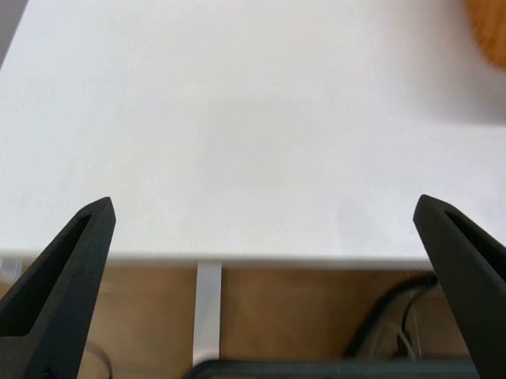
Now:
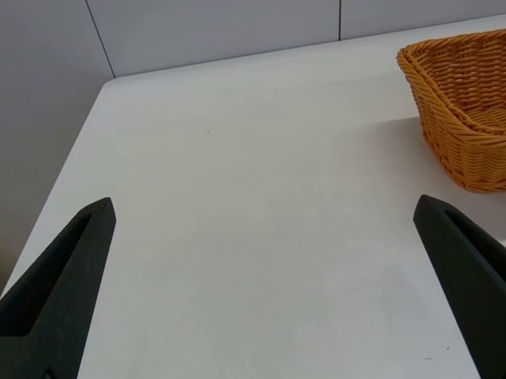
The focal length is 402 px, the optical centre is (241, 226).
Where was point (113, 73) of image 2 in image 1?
out of view
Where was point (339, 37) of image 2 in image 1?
out of view
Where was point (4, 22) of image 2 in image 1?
out of view
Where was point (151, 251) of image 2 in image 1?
[142, 90]
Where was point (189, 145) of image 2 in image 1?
out of view
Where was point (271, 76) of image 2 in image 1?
out of view
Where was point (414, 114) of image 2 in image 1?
out of view
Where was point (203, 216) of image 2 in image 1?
[201, 57]
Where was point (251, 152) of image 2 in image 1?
out of view
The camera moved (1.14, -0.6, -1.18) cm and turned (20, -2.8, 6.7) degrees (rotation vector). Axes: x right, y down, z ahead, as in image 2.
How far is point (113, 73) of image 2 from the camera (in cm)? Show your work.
Match in image 1: out of view, so can't triangulate
Depth by eye ≈ 67.4 cm
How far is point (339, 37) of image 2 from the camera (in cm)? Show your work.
Match in image 1: out of view, so can't triangulate
Depth by eye ≈ 65.8 cm
